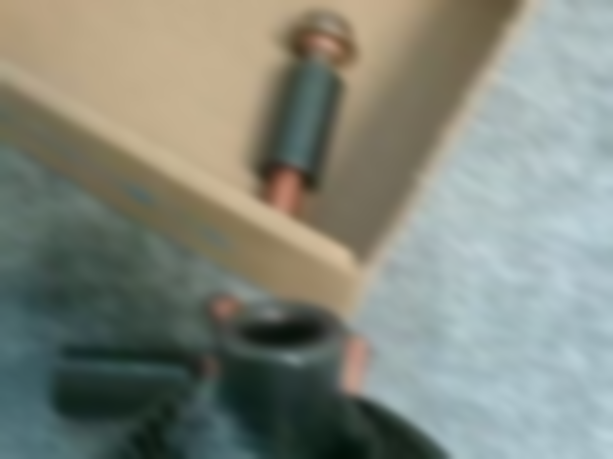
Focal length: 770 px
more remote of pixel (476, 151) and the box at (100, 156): Pixel (476, 151).
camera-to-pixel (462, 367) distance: 0.211 meters.
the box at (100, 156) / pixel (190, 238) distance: 0.034 meters.
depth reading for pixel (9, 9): 0.251 meters.
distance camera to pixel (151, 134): 0.235 meters.
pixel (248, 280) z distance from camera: 0.220 meters.
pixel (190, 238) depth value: 0.214 meters.
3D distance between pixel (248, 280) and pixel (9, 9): 0.118 meters.
